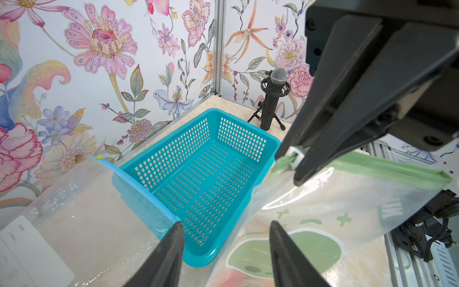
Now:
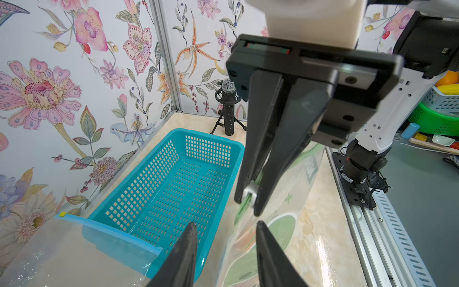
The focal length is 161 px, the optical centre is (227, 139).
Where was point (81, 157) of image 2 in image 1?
[124, 111]
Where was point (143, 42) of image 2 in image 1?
[201, 16]
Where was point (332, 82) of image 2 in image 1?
moved
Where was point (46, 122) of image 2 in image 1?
[103, 69]
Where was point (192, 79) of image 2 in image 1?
[238, 65]
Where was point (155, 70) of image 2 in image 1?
[205, 47]
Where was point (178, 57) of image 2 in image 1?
[229, 39]
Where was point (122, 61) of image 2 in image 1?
[178, 30]
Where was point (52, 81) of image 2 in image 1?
[116, 32]
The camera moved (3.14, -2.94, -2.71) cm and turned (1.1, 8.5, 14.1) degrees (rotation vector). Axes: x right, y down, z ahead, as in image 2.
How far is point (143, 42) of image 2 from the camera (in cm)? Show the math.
Match in image 1: (201, 16)
Lens distortion: small, but non-square pixels can throw off triangulation
Depth by eye ≈ 61.7 cm
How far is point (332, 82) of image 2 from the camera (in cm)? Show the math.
Match in image 1: it moved, so can't triangulate
Depth by eye ≈ 8.8 cm
